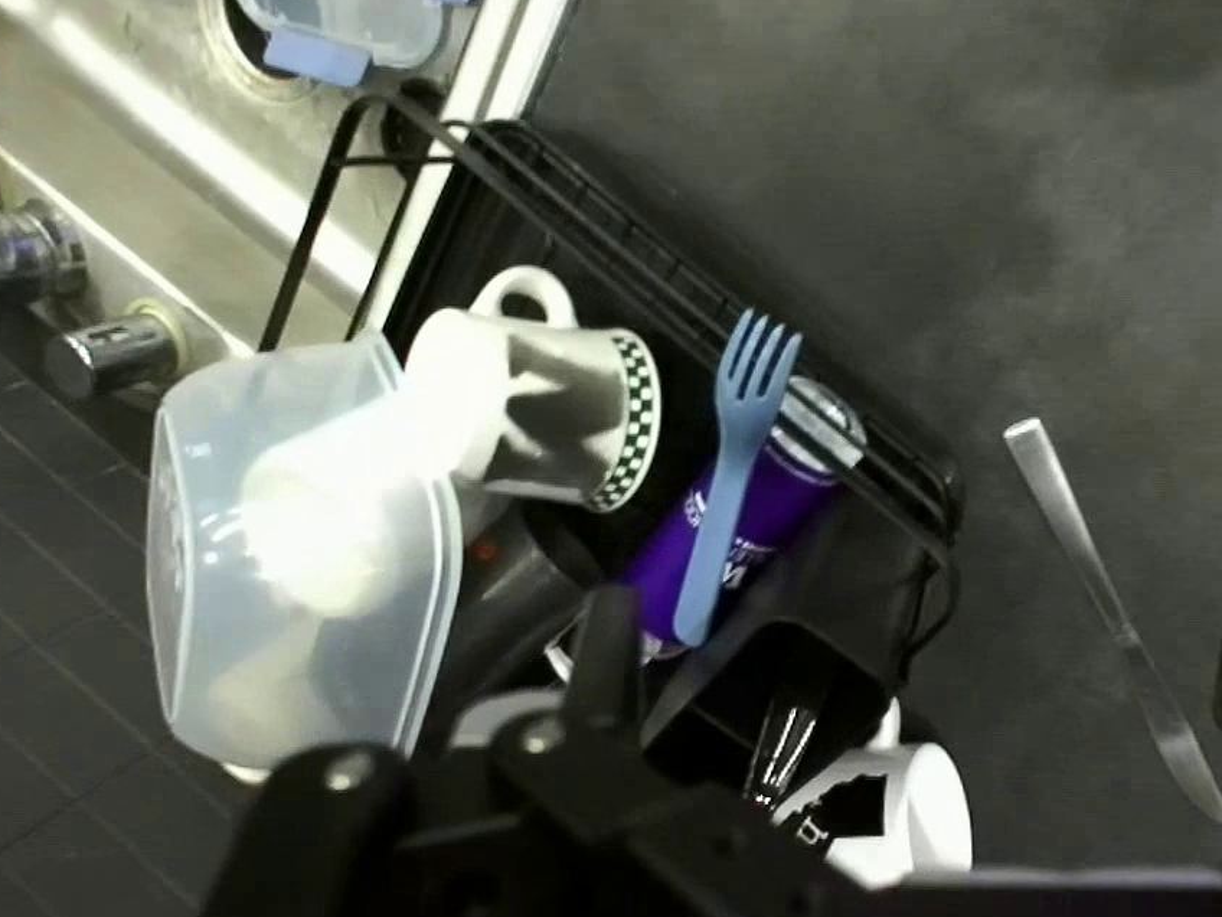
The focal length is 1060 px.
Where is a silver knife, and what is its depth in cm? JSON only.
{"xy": [1036, 459], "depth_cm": 48.1}
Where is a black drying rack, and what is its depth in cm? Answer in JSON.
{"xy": [525, 206], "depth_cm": 39.8}
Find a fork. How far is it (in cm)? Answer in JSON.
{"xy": [761, 355], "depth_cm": 36.9}
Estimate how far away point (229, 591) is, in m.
0.405
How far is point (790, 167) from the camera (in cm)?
47.9
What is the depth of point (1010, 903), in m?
0.091
